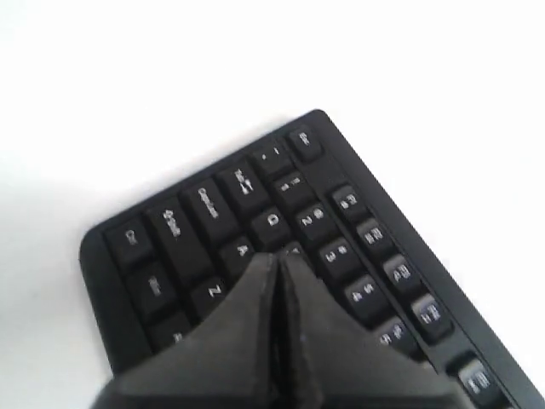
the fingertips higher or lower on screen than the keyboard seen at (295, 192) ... Lower
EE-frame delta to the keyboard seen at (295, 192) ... Right: 11 mm; up: 3 mm; forward: 82 mm
